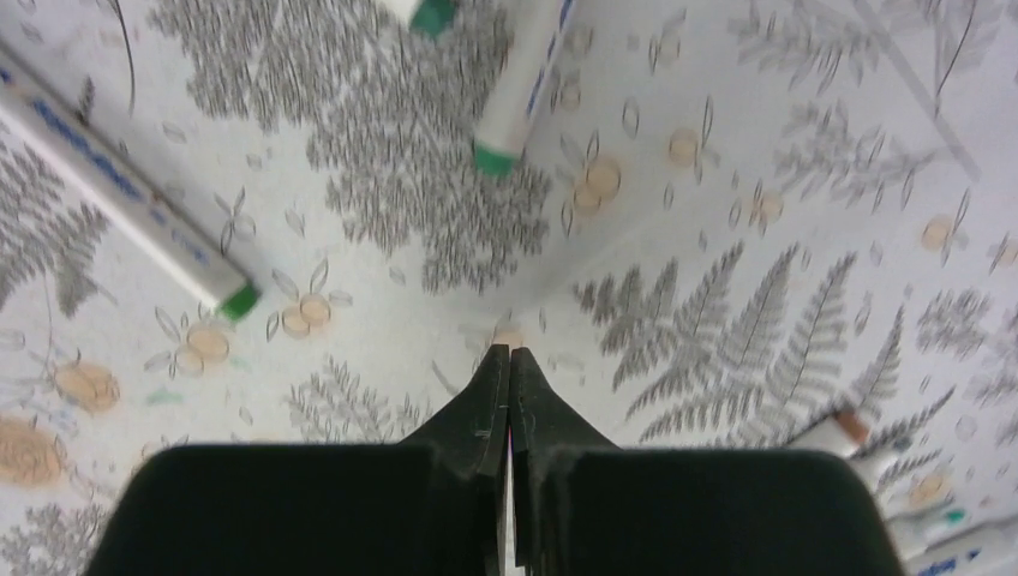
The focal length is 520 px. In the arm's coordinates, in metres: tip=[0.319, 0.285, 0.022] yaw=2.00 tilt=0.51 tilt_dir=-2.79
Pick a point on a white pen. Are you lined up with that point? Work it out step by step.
White pen: at (36, 119)
Going straight down, the gripper lands at: (509, 330)
Error right in the image: about -0.124 m
Error up in the image: about 0.066 m
Image right, in the arm's axes = (cos(yaw), sin(yaw)) = (cos(2.00), sin(2.00)) = (-0.416, 0.909)
Image up, in the arm's axes = (-sin(yaw), cos(yaw)) = (-0.909, -0.416)
Move = error right * image right + error up * image up = -0.124 * (-0.416, 0.909) + 0.066 * (-0.909, -0.416) = (-0.008, -0.140) m
Goal = tip + move = (0.319, 0.285) + (-0.008, -0.140) = (0.311, 0.145) m
Distance to move = sqrt((-0.008)^2 + (-0.140)^2) = 0.140 m
Lined up (within 0.02 m)? 0.140 >= 0.02, so no
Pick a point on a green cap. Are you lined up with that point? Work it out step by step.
Green cap: at (234, 309)
Going straight down, the gripper lands at: (509, 330)
Error right in the image: about -0.081 m
Error up in the image: about 0.013 m
Image right, in the arm's axes = (cos(yaw), sin(yaw)) = (cos(2.00), sin(2.00)) = (-0.416, 0.909)
Image up, in the arm's axes = (-sin(yaw), cos(yaw)) = (-0.909, -0.416)
Move = error right * image right + error up * image up = -0.081 * (-0.416, 0.909) + 0.013 * (-0.909, -0.416) = (0.022, -0.079) m
Goal = tip + move = (0.319, 0.285) + (0.022, -0.079) = (0.341, 0.206) m
Distance to move = sqrt(0.022^2 + (-0.079)^2) = 0.082 m
Lined up (within 0.02 m)? 0.082 >= 0.02, so no
